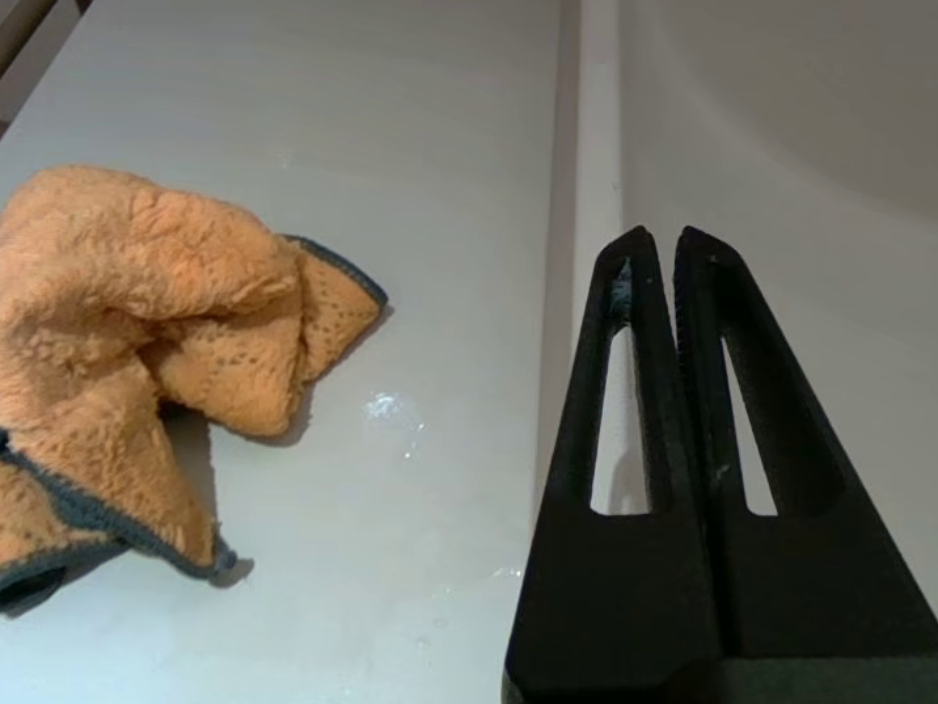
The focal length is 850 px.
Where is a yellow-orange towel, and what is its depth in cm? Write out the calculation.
Position in the image: (146, 337)
Opposite edges: (20, 611), (220, 203)
Size in pixels = √((220 - 20)² + (611 - 203)²) = 454 px
Actual size ≈ 12.8 cm
Distance = focal length · actual size / size in pixels = 850 · 12.8 / 454 = 24.0 cm
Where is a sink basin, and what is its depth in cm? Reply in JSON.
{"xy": [929, 180], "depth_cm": 43.8}
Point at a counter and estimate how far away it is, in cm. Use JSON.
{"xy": [342, 76], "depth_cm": 39.3}
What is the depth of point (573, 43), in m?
0.356
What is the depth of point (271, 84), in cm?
38.4
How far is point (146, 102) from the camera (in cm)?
36.6
